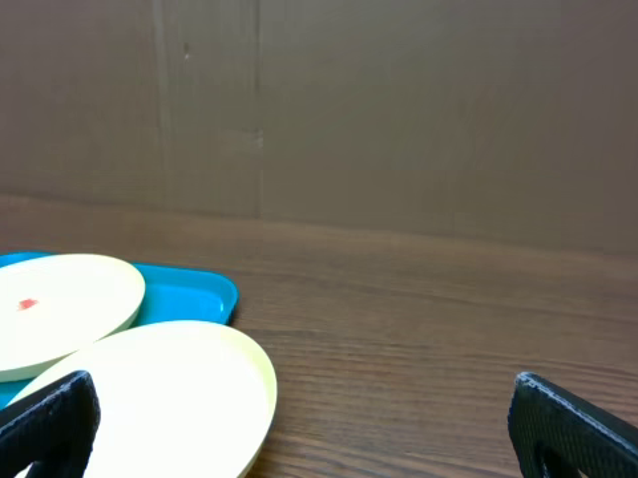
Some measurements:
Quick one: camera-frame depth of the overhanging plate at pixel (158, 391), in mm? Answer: The overhanging plate at pixel (158, 391) appears at a camera distance of 323 mm.
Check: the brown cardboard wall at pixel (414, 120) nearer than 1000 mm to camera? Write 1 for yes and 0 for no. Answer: 1
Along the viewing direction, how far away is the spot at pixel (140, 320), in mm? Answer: The z-distance from the camera to the spot at pixel (140, 320) is 416 mm.
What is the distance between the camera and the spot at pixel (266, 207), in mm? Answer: The spot at pixel (266, 207) appears at a camera distance of 640 mm.
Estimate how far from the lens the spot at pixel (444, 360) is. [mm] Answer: The spot at pixel (444, 360) lies at roughly 389 mm from the camera.
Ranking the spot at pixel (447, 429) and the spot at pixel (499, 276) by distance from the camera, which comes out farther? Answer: When the spot at pixel (447, 429) and the spot at pixel (499, 276) are compared by camera distance, the farther is the spot at pixel (499, 276).
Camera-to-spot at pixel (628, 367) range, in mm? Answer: The spot at pixel (628, 367) lies at roughly 389 mm from the camera.
